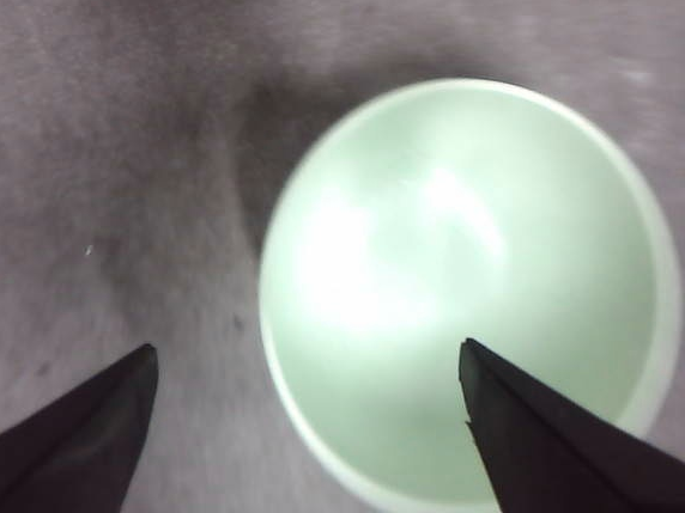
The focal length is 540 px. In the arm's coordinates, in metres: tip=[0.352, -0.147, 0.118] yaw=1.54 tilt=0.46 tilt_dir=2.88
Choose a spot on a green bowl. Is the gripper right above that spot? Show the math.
Green bowl: pixel (462, 208)
Spot straight below the gripper: (295, 332)
Error right in the picture ≈ 0.070 m
Error up in the picture ≈ 0.045 m
Picture right, in the arm's axes = (cos(yaw), sin(yaw)) = (cos(1.54), sin(1.54)) = (0.031, 1.000)
Picture up, in the arm's axes = (-sin(yaw), cos(yaw)) = (-1.000, 0.031)
Move = error right * picture right + error up * picture up = 0.070 * (0.031, 1.000) + 0.045 * (-1.000, 0.031) = (-0.043, 0.071) m
Target = tip + move = (0.352, -0.147) + (-0.043, 0.071) = (0.309, -0.076) m
Distance to move = sqrt((-0.043)^2 + 0.071^2) = 0.083 m
Lined up (within 0.02 m)? 0.083 >= 0.02, so no
